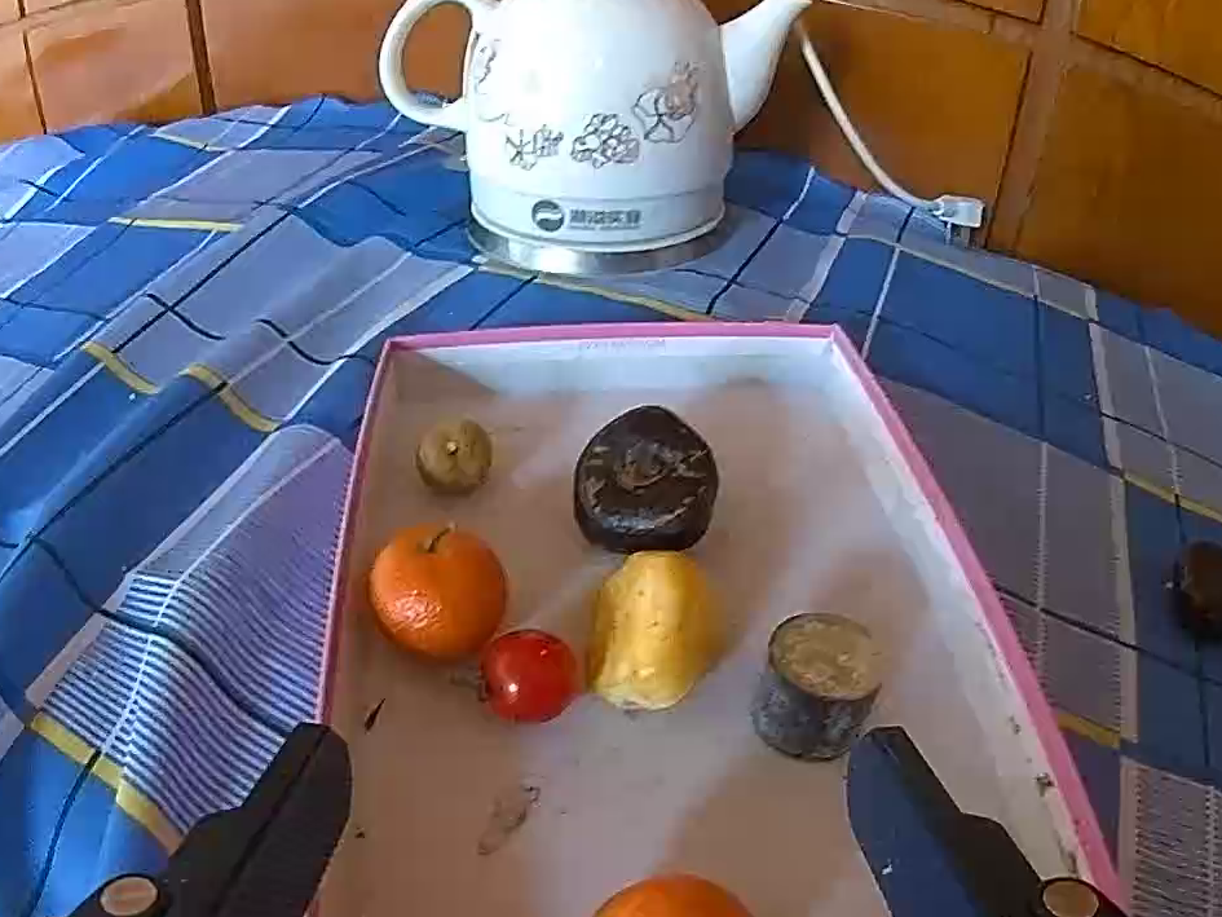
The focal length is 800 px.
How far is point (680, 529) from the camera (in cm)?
24.5
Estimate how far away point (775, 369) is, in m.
0.33
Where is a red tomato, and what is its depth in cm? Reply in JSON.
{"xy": [526, 670], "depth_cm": 20.3}
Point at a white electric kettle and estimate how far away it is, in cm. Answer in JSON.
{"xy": [599, 110], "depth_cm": 34.7}
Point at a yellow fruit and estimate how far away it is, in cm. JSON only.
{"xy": [656, 612], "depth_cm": 20.9}
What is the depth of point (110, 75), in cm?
69.7
